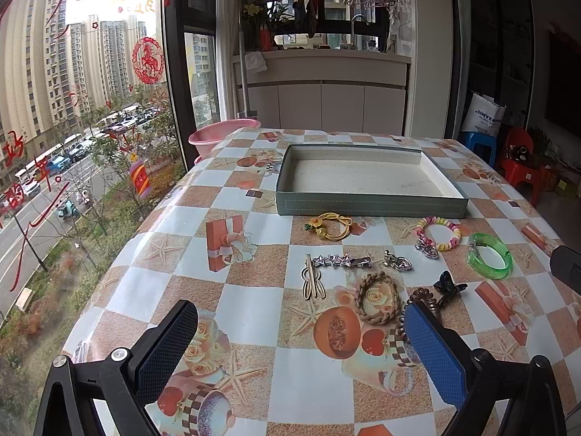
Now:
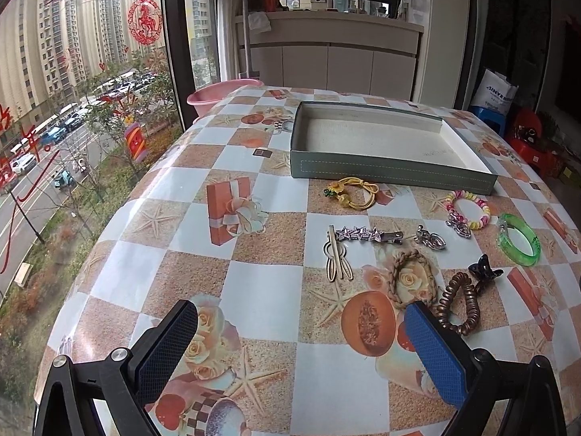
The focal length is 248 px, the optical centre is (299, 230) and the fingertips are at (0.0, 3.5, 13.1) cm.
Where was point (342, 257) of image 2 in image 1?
[316, 280]
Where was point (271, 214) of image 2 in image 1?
[259, 246]
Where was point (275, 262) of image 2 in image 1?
[261, 284]
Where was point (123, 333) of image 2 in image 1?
[133, 339]
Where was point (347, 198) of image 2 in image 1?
[324, 231]
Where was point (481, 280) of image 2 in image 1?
[445, 294]
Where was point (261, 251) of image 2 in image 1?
[250, 276]
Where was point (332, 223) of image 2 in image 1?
[310, 252]
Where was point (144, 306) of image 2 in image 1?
[153, 318]
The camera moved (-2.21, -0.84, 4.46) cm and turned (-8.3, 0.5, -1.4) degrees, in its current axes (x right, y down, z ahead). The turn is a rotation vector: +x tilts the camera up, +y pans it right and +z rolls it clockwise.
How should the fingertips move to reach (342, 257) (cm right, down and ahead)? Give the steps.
Same point in image 1: (316, 280)
Lens distortion: small
Without the rotation = (316, 280) rotated by (8.3, -0.5, 1.4) degrees = (313, 244)
Parallax in x = 313 - 342 = -29 px
Pixels from centre = 313 - 299 = 14 px
Depth = (focal length * move right - pixels from centre * move ahead) / parallax = (248 * (-2.21) - 14 * 4.46) / (-29) = (-548.08 - 62.44) / (-29) = -610.52 / (-29) = 21.1 cm
Right of the camera = (x - centre x) * depth / focal length = (342 - 299) * 21.1 / 248 = 3.7 cm
Down from the camera = (y - centre y) * depth / focal length = (257 - 230) * 21.1 / 248 = 2.3 cm
From the fingertips = (right, down, depth) - fingertips = (3.7, 2.3, 21.1) - (0.0, 3.5, 13.1) = (3.7, -1.2, 8.0) cm
Is that point where the fingertips would close? no
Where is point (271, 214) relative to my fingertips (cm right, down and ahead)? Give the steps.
Same point in image 1: (259, 246)
Lens distortion: small
Without the rotation = (259, 246) rotated by (8.3, -0.5, 1.4) degrees = (257, 209)
Parallax in x = 257 - 271 = -14 px
Pixels from centre = 257 - 299 = -42 px
Depth = (focal length * move right - pixels from centre * move ahead) / parallax = (248 * (-2.21) - (-42) * 4.46) / (-14) = (-548.08 - (-187.32)) / (-14) = -360.76 / (-14) = 25.8 cm
Right of the camera = (x - centre x) * depth / focal length = (271 - 299) * 25.8 / 248 = -2.9 cm
Down from the camera = (y - centre y) * depth / focal length = (214 - 230) * 25.8 / 248 = -1.7 cm
From the fingertips = (right, down, depth) - fingertips = (-2.9, -1.7, 25.8) - (0.0, 3.5, 13.1) = (-2.9, -5.2, 12.7) cm
Is that point where the fingertips would close? no
